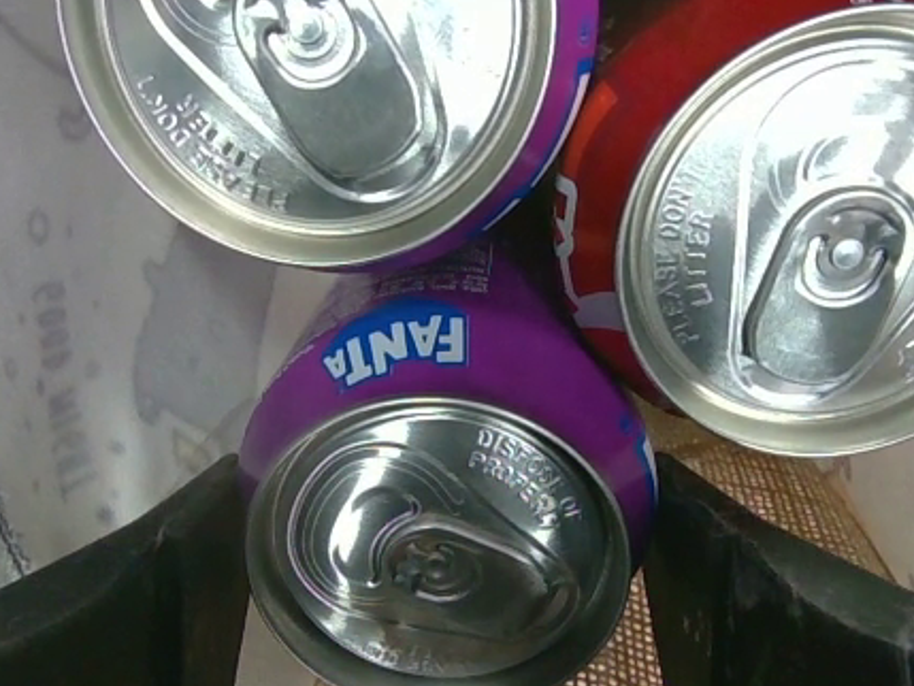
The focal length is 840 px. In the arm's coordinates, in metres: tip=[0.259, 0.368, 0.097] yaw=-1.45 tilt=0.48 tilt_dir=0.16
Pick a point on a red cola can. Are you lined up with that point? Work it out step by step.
Red cola can: at (817, 160)
Spot straight below the gripper: (448, 468)
Gap right in the picture: about 0.043 m
Gap up in the picture: about 0.059 m
Picture right, in the arm's axes = (cos(yaw), sin(yaw)) = (cos(-1.45), sin(-1.45)) = (0.121, -0.993)
Picture up, in the arm's axes = (-sin(yaw), cos(yaw)) = (0.993, 0.121)
Move = gap right * picture right + gap up * picture up = 0.043 * (0.121, -0.993) + 0.059 * (0.993, 0.121) = (0.064, -0.036) m
New position = tip + move = (0.259, 0.368) + (0.064, -0.036) = (0.323, 0.332) m
Length of the move = sqrt(0.064^2 + (-0.036)^2) = 0.073 m
Lined up (within 0.02 m)? 0.073 >= 0.02, so no
